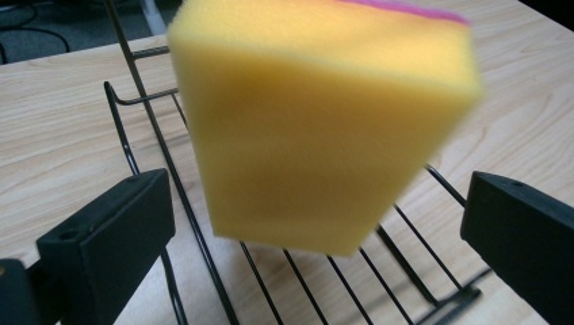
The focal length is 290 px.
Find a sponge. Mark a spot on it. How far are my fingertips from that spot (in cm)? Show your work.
Where the fingertips would meet: pixel (313, 179), depth: about 11.2 cm
Sponge: pixel (332, 85), depth: about 6.1 cm
Forward = object depth - fingertip depth = 6.1 - 11.2 = -5.1 cm
Right of the fingertips: about -0.1 cm
Down from the fingertips: about -2.3 cm
Straight-line distance = sqrt(forward^2 + right^2 + down^2) = sqrt((-5.1)^2 + (-0.1)^2 + (-2.3)^2) = 5.6 cm
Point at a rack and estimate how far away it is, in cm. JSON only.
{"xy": [437, 309], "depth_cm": 17.0}
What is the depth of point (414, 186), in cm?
22.1
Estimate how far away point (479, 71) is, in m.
0.315
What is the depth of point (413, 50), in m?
0.063
